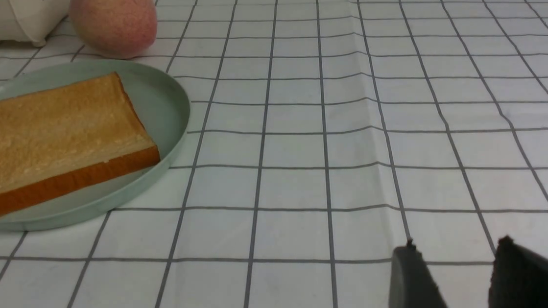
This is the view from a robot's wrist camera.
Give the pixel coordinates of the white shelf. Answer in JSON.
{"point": null}

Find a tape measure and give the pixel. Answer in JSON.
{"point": null}

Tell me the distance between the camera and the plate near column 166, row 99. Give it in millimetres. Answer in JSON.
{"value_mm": 368}

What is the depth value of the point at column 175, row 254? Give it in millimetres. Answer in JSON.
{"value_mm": 259}

